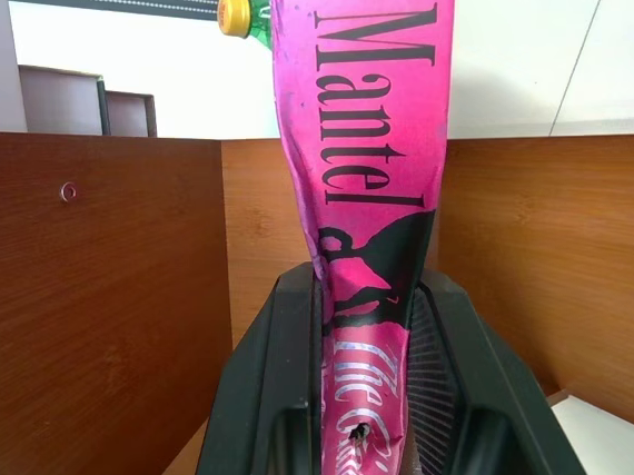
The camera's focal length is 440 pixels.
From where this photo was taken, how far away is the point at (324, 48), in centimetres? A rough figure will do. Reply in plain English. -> Its depth is about 7 cm.
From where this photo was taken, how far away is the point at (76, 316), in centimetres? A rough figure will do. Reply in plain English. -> Looks like 19 cm.
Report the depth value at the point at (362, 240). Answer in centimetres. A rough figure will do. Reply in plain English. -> Roughly 8 cm from the viewpoint.
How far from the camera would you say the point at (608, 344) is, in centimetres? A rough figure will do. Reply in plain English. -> Roughly 26 cm from the viewpoint.
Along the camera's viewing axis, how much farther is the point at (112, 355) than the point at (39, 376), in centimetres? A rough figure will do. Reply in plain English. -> My estimate is 4 cm.
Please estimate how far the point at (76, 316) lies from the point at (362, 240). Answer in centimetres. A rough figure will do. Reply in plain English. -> The distance is about 17 cm.
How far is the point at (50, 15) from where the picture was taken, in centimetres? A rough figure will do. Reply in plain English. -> Roughly 58 cm.
